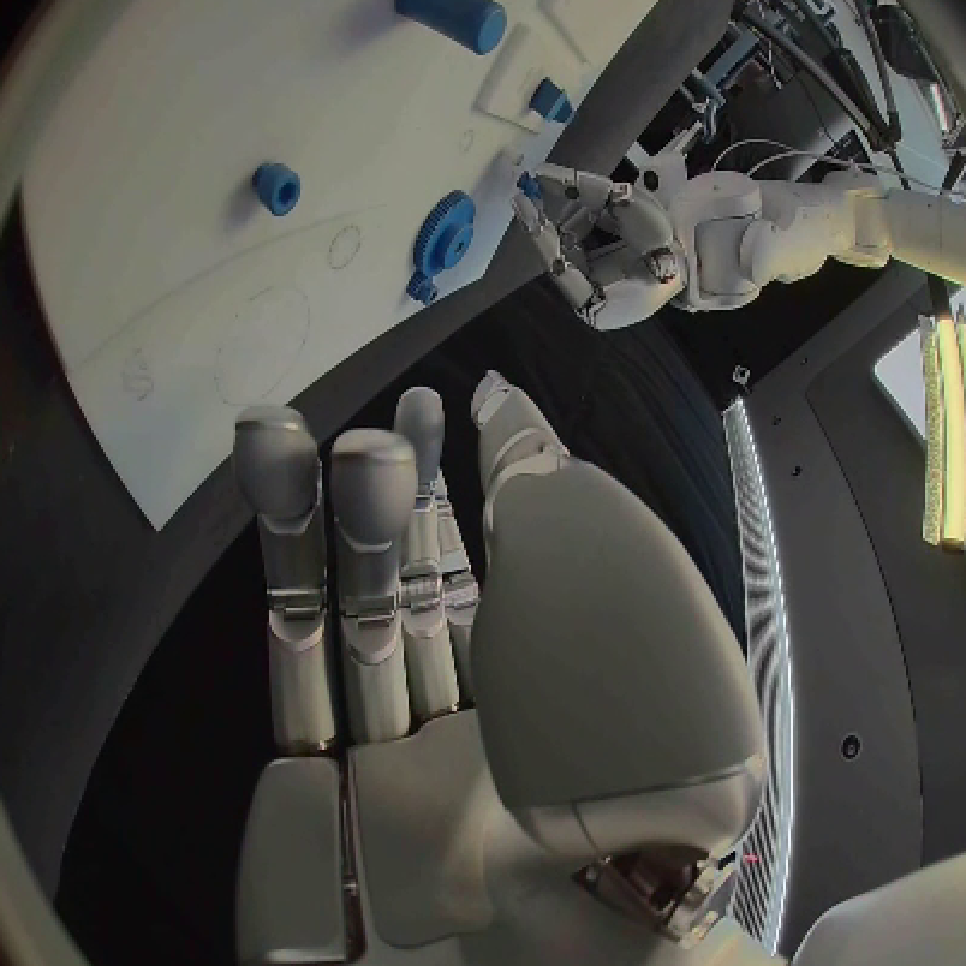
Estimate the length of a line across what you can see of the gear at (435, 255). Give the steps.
Physical size ≈ 7.7 cm
Opposite edges: (413, 299), (465, 196)
Apparent size = √((465 − 413)² + (299 − 196)²) = 115 px
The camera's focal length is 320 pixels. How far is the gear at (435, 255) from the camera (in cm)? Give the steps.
Depth = focal length × physical size ÷ apparent size = 320 × 7.7 ÷ 115 = 21.4 cm
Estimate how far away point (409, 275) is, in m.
0.22
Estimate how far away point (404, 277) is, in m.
0.22
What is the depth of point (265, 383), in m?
0.15
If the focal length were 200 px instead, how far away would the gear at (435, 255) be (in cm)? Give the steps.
Depth = focal length × physical size ÷ apparent size = 200 × 7.7 ÷ 115 = 13.4 cm
